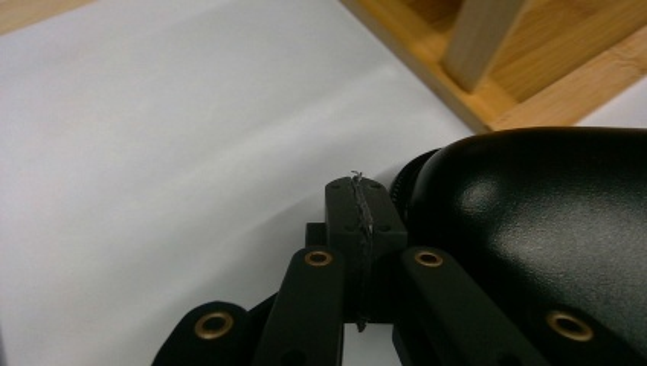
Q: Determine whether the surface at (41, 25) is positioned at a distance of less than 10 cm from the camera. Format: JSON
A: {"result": false}
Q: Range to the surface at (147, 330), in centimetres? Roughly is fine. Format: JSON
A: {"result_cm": 12}
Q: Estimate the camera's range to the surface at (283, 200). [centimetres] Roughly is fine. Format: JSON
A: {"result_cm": 14}
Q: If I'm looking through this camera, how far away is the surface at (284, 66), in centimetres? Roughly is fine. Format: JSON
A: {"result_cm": 17}
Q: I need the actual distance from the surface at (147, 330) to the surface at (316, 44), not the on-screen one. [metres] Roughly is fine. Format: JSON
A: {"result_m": 0.15}
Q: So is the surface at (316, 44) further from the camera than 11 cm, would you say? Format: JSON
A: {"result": true}
